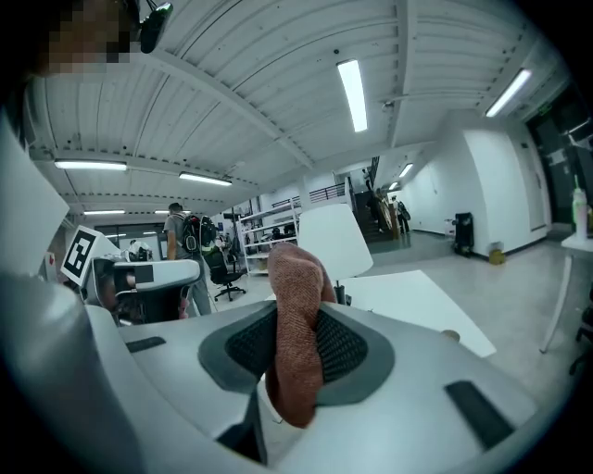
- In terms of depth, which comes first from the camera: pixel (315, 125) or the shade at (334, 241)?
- The shade at (334, 241).
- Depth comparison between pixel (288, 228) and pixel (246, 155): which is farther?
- Pixel (288, 228).
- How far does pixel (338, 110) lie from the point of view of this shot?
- 1.74 m.
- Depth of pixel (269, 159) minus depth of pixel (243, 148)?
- 0.61 m.
